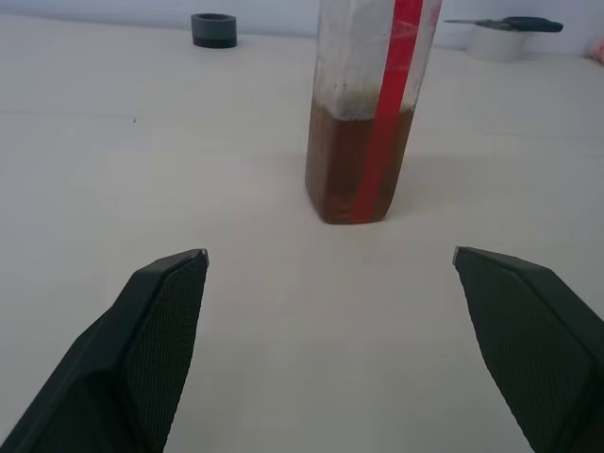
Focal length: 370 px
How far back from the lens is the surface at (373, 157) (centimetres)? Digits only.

20

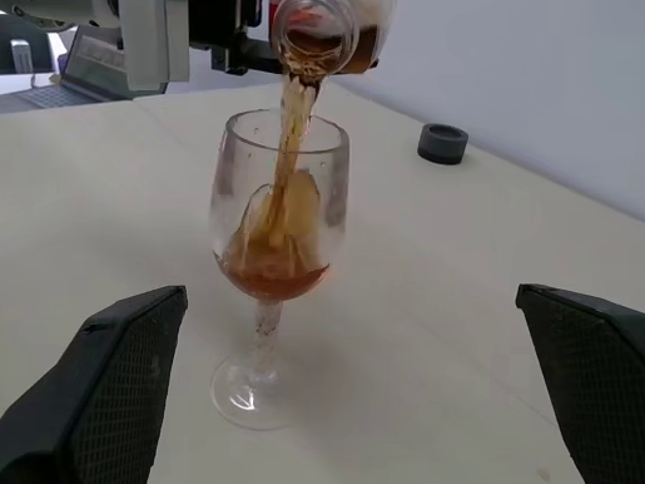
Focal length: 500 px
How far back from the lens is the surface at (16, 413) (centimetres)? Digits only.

6

